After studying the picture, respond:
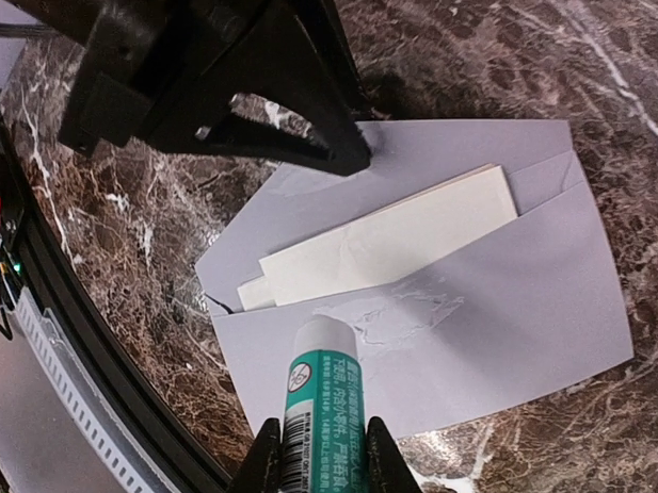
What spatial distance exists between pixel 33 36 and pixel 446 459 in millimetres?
639

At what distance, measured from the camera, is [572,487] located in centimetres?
14.4

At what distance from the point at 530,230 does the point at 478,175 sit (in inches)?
1.45

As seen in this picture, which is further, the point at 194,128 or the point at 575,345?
the point at 575,345

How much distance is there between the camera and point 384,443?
0.254 ft

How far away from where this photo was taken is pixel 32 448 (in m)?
0.30

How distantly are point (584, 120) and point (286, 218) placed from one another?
16.9 cm

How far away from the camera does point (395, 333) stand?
176mm

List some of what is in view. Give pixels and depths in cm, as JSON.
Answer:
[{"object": "glue stick", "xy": [322, 408], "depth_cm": 8.7}]

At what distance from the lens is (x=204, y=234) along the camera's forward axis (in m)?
0.22

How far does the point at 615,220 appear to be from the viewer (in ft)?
0.47

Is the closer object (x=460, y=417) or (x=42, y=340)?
(x=460, y=417)

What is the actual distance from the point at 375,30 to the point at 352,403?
0.629 feet

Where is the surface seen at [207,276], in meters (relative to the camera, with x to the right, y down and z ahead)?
(-0.074, 0.018, 0.213)

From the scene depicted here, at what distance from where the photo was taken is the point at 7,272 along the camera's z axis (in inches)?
12.20

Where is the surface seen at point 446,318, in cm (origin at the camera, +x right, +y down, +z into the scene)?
(5.7, 3.5, 17.0)

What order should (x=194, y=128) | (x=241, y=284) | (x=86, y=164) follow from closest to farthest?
(x=194, y=128) → (x=241, y=284) → (x=86, y=164)

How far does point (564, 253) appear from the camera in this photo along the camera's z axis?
5.99 inches
